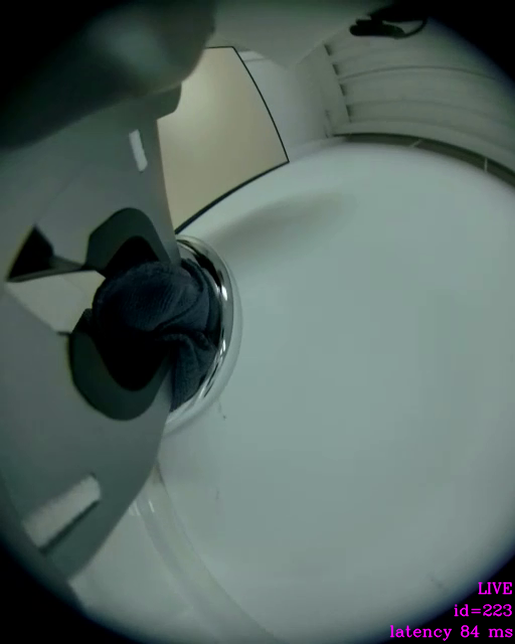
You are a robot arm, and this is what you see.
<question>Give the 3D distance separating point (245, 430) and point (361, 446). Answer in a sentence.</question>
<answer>As the crow flies, point (245, 430) to point (361, 446) is 10.8 centimetres.</answer>
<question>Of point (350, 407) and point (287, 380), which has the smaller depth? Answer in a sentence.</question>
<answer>Between point (350, 407) and point (287, 380), the one closer to the camera is point (350, 407).</answer>
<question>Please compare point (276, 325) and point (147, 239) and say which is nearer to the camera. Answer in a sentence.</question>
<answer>Between point (276, 325) and point (147, 239), the lens is nearest to point (147, 239).</answer>
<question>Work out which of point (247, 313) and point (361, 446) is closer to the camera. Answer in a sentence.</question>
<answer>Between point (247, 313) and point (361, 446), the one more in the foreground is point (361, 446).</answer>
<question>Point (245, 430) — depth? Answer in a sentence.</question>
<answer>Along the camera's viewing axis, point (245, 430) is 13.4 centimetres out.</answer>
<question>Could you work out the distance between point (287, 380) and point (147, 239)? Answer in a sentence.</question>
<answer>As the crow flies, point (287, 380) to point (147, 239) is 15.4 centimetres.</answer>
